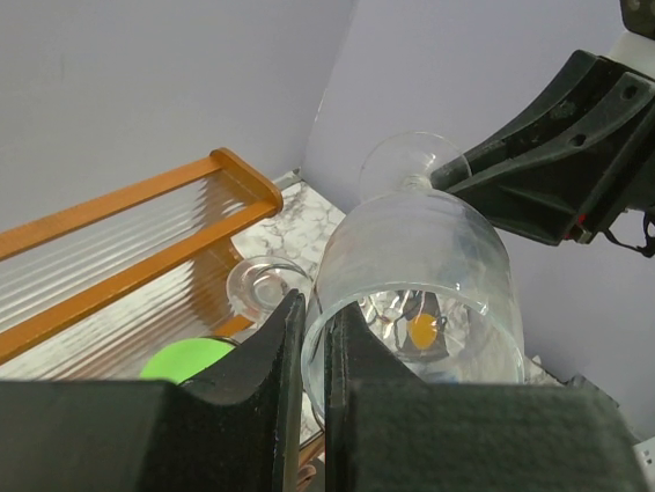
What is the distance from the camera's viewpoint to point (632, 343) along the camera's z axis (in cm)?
78.7

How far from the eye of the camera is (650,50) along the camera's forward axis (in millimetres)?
238

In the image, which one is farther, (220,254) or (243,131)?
(243,131)

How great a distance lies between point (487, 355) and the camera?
0.145 m

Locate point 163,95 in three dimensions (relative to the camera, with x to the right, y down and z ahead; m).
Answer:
(-0.229, -0.211, 0.639)

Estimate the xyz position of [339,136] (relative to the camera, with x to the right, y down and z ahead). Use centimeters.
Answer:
(2.7, -24.0, 98.9)

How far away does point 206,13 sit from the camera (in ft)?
1.977

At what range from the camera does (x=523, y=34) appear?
694 mm

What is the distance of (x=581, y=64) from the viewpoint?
256 millimetres

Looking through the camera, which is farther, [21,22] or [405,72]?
[405,72]

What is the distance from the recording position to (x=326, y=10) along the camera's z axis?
0.795 meters

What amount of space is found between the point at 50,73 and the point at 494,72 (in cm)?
63.8

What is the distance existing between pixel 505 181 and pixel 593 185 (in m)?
0.046

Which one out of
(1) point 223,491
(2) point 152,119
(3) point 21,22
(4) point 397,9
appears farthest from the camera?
(4) point 397,9

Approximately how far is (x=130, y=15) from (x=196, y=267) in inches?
12.84

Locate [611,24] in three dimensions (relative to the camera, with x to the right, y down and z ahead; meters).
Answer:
(0.400, -0.311, 0.618)

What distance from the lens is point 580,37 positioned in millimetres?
648

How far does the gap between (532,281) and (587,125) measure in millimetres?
685

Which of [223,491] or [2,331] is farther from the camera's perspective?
[2,331]

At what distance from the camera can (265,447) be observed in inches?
1.99

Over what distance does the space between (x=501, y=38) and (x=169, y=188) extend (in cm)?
57.5

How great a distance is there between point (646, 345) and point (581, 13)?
0.564m

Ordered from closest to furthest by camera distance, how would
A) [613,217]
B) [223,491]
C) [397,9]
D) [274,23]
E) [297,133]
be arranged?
[223,491]
[613,217]
[274,23]
[397,9]
[297,133]
